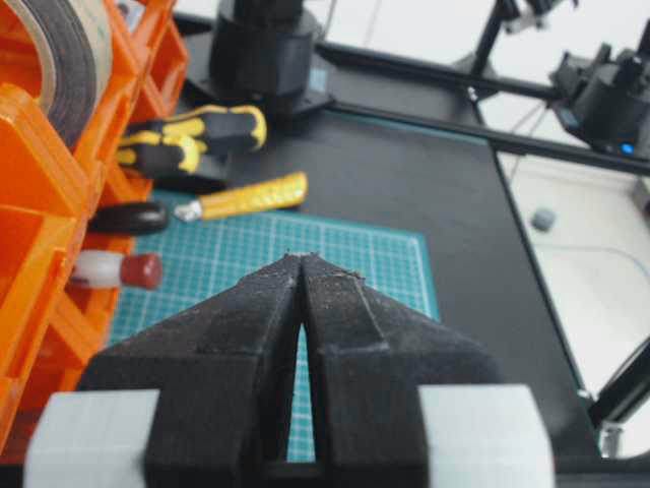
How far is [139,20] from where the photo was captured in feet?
1.170

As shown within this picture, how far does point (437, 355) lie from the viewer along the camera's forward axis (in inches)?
2.94

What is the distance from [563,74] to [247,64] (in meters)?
0.543

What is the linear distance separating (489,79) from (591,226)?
142.2cm

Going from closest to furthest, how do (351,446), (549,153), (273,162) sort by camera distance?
(351,446) → (273,162) → (549,153)

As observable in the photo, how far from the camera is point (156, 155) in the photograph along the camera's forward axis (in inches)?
15.54

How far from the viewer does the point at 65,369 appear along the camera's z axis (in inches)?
12.09

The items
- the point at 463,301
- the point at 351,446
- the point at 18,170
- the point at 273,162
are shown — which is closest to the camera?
the point at 351,446

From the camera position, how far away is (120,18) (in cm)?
30.6

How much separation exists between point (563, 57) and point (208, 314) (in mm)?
1063

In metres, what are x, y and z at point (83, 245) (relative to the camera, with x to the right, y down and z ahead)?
(-0.129, 0.003, 0.362)

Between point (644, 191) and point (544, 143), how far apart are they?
1.777 meters

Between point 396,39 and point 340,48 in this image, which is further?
point 396,39

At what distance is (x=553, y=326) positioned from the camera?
624 mm

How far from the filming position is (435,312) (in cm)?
59.4

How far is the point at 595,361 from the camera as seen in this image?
173.1cm

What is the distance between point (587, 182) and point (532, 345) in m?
2.035

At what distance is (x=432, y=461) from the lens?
0.061m

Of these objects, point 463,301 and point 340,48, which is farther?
point 340,48

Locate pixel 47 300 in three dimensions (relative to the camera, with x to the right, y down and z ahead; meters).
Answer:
(-0.089, 0.020, 0.216)

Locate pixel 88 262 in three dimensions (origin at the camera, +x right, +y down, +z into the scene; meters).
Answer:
(-0.114, 0.012, 0.329)

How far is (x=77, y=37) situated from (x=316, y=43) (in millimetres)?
741

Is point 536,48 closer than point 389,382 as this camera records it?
No
